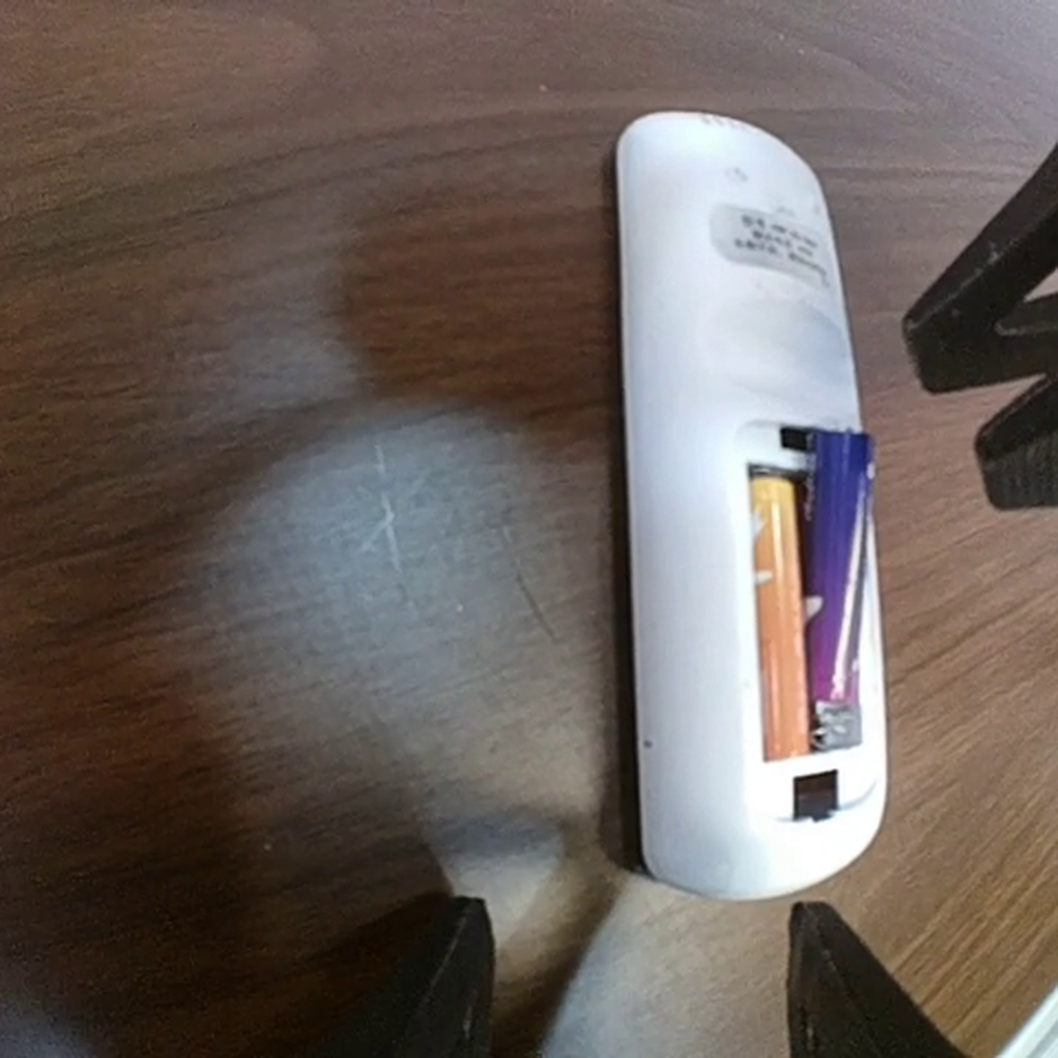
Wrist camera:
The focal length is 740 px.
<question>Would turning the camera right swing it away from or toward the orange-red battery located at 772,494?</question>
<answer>toward</answer>
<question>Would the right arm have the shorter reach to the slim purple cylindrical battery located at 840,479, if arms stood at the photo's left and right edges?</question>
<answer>yes</answer>
